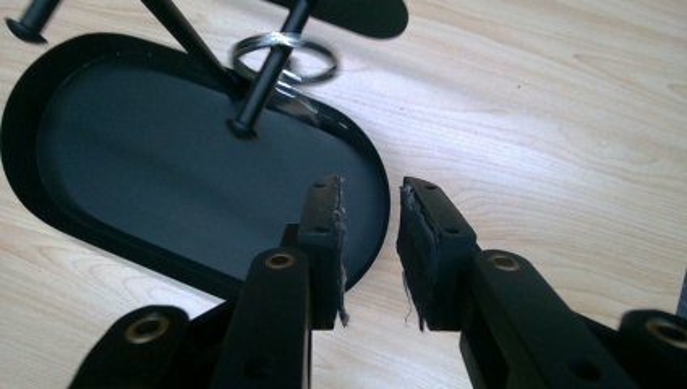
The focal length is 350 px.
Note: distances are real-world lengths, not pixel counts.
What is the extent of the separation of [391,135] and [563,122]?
0.444 ft

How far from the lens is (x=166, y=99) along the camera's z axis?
0.931 feet

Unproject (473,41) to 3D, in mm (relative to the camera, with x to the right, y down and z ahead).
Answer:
(107, -125, 283)

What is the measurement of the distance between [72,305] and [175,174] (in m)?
0.130

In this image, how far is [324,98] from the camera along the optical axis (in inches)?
11.08

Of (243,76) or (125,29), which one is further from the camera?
(125,29)

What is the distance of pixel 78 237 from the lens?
253 millimetres

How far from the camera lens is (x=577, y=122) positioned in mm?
274

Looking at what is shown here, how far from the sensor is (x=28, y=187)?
0.879 ft

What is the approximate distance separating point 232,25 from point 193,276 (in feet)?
0.673

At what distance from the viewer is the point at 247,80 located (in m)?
0.264

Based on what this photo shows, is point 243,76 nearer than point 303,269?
No

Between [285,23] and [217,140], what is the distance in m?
0.211

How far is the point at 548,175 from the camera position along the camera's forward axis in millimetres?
271

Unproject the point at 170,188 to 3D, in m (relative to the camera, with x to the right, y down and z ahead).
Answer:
(-0.135, -0.005, 0.277)

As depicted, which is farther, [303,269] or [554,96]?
[554,96]

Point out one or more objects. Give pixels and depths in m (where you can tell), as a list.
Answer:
- tray (17, 138): 0.271 m
- key ring (284, 54)

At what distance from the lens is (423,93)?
0.918 ft
